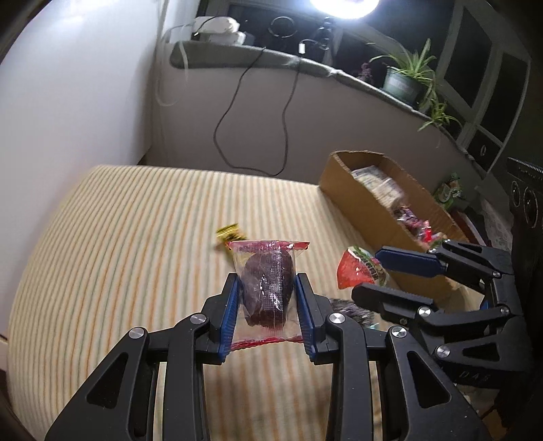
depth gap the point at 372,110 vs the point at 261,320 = 16.2 inches
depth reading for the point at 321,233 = 9.9 inches
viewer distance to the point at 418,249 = 7.4 inches
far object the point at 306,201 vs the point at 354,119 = the point at 354,119
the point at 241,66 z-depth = 16.0 inches
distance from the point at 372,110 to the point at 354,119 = 2.7 inches
